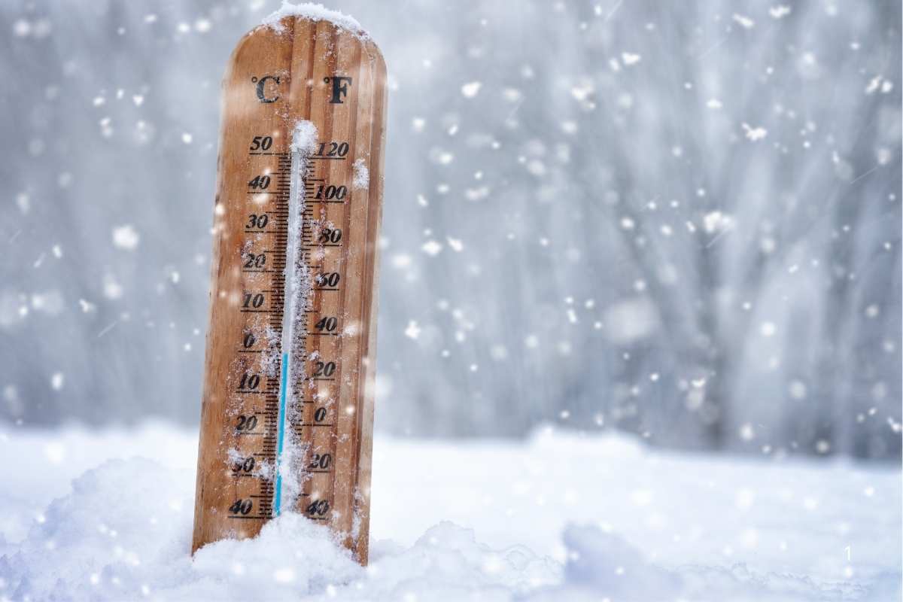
How wide do my fingers need to spread to hold the wooden thermometer at (x=292, y=284)? Answer: The wooden thermometer at (x=292, y=284): about 0.054 metres.
Report the depth value at the wooden thermometer at (x=292, y=284). Answer: It's 0.337 metres away.
